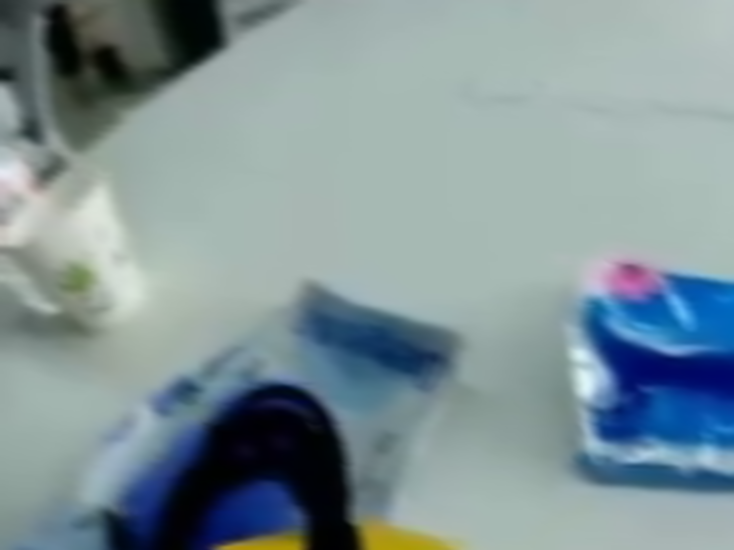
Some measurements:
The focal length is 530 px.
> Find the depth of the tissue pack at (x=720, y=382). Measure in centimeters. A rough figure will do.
17 cm
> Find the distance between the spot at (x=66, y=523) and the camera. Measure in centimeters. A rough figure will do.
19 cm
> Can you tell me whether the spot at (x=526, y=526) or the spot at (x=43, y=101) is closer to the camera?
the spot at (x=526, y=526)
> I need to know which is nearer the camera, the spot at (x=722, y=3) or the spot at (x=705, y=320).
the spot at (x=705, y=320)
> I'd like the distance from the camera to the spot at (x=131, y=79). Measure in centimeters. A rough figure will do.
361 cm
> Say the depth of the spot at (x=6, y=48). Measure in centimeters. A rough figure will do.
340 cm
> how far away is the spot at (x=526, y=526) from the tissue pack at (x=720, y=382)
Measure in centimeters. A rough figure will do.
9 cm
